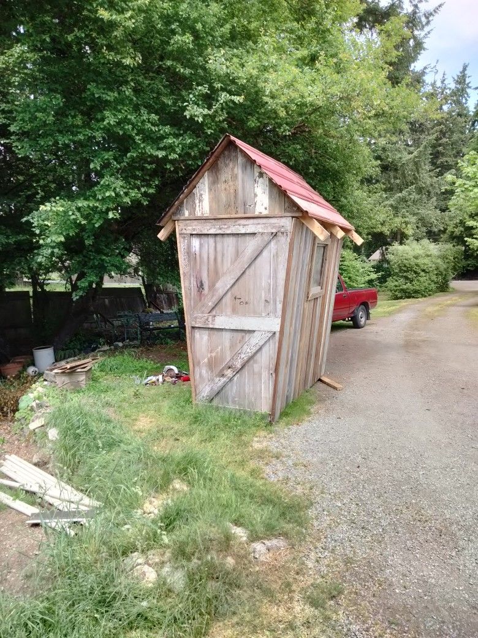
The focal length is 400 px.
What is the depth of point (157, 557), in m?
2.660
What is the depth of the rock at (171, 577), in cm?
247.3
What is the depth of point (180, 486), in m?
3.539
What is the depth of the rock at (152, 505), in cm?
321.5
